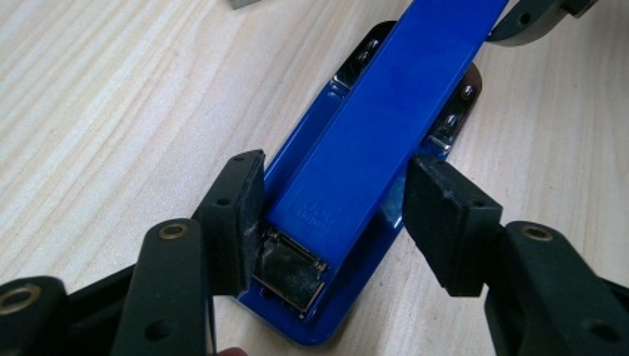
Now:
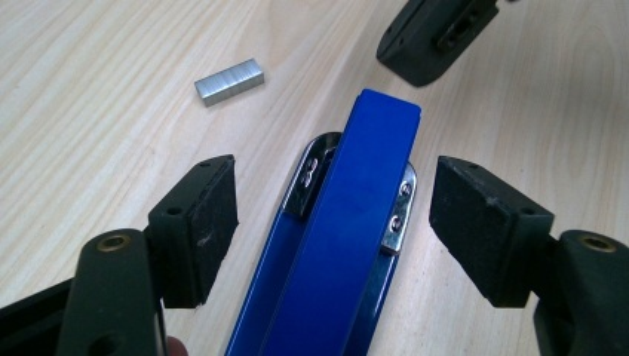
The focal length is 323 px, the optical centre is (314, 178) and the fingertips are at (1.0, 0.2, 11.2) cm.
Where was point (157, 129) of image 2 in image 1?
[179, 31]
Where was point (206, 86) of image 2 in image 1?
out of view
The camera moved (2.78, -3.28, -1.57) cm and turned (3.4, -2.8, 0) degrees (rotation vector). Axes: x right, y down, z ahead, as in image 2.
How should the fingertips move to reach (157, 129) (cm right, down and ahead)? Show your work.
Same point in image 1: (179, 31)
Lens distortion: small
With the camera's turn undone = (179, 31) rotated by (-3.4, 2.8, 0) degrees = (200, 56)
Disparity in y = 56 − 129 = -73 px
Pixels from centre = 56 − 178 = -122 px
Depth = (focal length × move down − pixels from centre × move ahead) ÷ disparity = (323 × (-3.28) − (-122) × (-1.57)) ÷ (-73) = (-1059.44 − 191.54) ÷ (-73) = -1250.98 ÷ (-73) = 17.1 cm
Right of the camera = (x − centre x) × depth ÷ focal length = (157 − 314) × 17.1 ÷ 323 = -8.3 cm
Down from the camera = (y − centre y) × depth ÷ focal length = (129 − 178) × 17.1 ÷ 323 = -2.6 cm
Offset = (right, down, depth) − fingertips = (-8.3, -2.6, 17.1) − (1.0, 0.2, 11.2) = (-9.3, -2.8, 5.9) cm
Between the fingers? no
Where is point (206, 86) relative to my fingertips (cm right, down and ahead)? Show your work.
Same point in image 1: out of view, so can't triangulate
Depth by eye ≈ 17.1 cm
Right of the camera = (x − centre x) × depth ÷ focal length = (206 − 314) × 17.1 ÷ 323 = -5.7 cm
Down from the camera = (y − centre y) × depth ÷ focal length = (86 − 178) × 17.1 ÷ 323 = -4.9 cm
Offset = (right, down, depth) − fingertips = (-5.7, -4.9, 17.1) − (1.0, 0.2, 11.2) = (-6.7, -5.1, 5.9) cm
Between the fingers? no
